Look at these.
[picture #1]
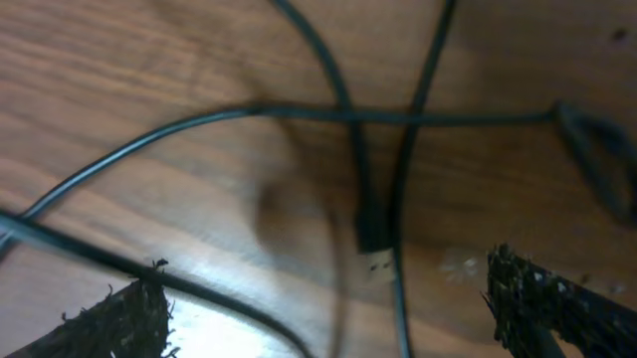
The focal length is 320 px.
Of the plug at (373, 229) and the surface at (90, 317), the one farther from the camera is the plug at (373, 229).
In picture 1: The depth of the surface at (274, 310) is 14.2 centimeters.
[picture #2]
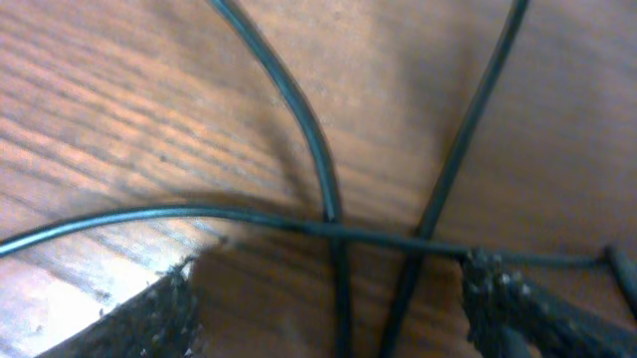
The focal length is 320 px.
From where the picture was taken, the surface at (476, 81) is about 11.6 centimeters away.
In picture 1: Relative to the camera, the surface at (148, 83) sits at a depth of 14.5 centimeters.
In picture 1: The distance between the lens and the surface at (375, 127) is 14.2 centimeters.
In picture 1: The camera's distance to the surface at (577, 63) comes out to 14.0 centimeters.
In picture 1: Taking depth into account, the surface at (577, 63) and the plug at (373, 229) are 11.5 centimeters apart.
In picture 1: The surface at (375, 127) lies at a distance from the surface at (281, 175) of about 4.7 centimeters.
